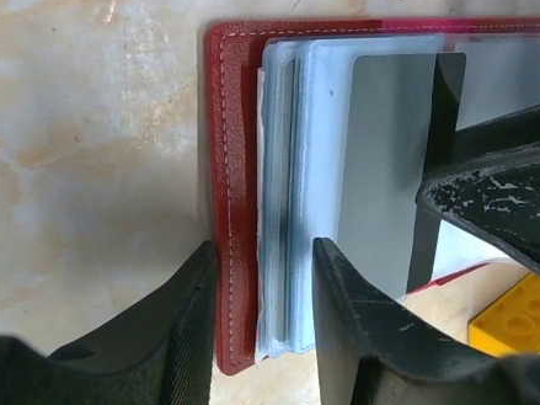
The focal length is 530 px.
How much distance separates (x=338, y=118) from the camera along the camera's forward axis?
0.476 feet

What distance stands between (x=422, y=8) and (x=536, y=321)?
0.16 metres

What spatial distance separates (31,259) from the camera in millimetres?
125

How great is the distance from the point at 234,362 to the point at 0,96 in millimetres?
104

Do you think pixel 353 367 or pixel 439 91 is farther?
pixel 439 91

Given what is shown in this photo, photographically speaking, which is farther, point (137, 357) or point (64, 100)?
point (64, 100)

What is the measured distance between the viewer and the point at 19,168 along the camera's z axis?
0.383ft

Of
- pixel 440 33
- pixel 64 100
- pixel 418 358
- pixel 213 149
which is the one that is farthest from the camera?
pixel 440 33

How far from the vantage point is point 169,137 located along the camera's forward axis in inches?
5.31

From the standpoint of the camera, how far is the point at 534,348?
3.5cm

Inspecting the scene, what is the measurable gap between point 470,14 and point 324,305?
12.8cm

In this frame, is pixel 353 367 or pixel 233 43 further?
pixel 233 43

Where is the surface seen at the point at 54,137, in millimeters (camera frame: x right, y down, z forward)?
(-49, -15, 119)

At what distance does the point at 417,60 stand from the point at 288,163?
5.2 cm

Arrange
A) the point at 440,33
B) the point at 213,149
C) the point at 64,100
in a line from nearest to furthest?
the point at 64,100
the point at 213,149
the point at 440,33

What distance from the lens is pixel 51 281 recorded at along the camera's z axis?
13.0 centimetres

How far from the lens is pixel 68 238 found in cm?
12.9

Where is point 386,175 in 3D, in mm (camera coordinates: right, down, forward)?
(36, -8, 164)

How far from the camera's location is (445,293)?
0.23 metres

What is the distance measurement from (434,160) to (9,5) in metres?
0.13

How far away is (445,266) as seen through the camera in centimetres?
20.3

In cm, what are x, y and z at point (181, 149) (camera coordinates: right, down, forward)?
(-2.3, -1.4, 13.8)
